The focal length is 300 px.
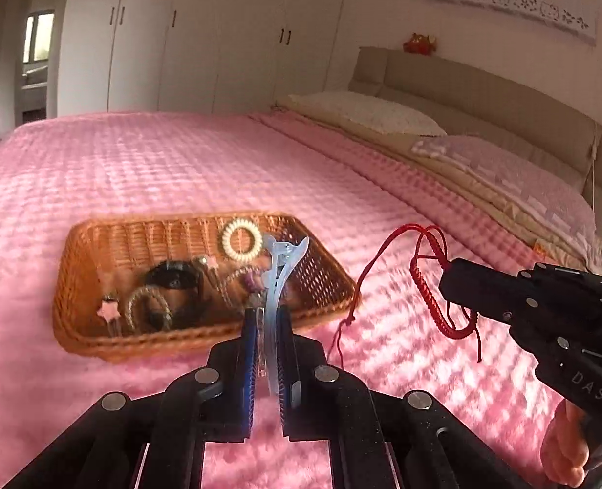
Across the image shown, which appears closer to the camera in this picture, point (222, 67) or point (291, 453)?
point (291, 453)

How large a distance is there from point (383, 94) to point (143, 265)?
1.78 meters

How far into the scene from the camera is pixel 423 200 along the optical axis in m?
0.81

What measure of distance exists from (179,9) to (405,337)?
2.13 metres

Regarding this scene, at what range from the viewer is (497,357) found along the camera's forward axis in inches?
13.75

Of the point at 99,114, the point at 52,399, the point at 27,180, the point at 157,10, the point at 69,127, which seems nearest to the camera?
the point at 52,399

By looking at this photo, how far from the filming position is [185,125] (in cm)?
99.4

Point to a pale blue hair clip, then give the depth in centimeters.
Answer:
[279,266], 14.5 centimeters

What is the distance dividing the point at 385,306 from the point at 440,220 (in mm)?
462

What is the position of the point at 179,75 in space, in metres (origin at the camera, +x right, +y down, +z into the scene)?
(-0.790, -1.142, 1.674)

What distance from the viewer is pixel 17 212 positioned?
12.94 inches

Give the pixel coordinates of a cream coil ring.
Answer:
(242,240)

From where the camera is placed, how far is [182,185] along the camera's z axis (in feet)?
1.79

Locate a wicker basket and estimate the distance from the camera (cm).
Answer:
(151, 342), 19.0 cm

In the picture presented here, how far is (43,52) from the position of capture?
2.36 m

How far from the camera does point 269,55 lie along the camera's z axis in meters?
1.94

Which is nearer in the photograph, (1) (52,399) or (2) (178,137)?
(1) (52,399)

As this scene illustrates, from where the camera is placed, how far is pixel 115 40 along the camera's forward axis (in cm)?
127.3

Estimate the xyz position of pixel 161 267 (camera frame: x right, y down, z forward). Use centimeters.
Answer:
(-13.1, 2.2, 26.3)

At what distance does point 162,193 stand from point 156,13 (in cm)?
171.8
